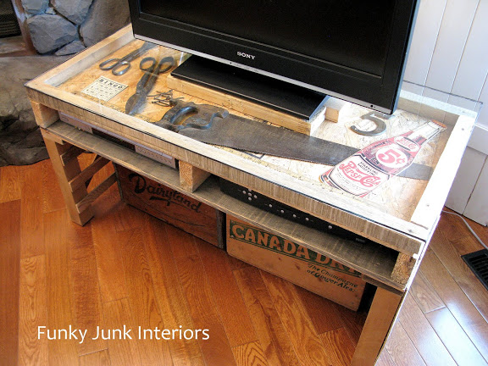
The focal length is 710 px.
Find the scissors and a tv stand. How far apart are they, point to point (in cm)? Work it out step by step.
Scissors: at (147, 80), depth: about 196.0 cm
Tv stand: at (252, 87), depth: about 186.8 cm
Difference in the image plane: about 29.2 cm
Depth difference = 196.0 - 186.8 = 9.2 cm
Distance = sqrt(difference in the image plane^2 + depth difference^2) = sqrt(29.2^2 + 9.2^2) = 30.6 cm
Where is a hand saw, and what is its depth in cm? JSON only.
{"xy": [260, 137], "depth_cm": 177.6}
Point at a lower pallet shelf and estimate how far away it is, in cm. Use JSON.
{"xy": [212, 195], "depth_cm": 181.6}
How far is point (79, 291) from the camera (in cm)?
206.9
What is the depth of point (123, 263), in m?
2.15
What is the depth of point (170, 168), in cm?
187.6
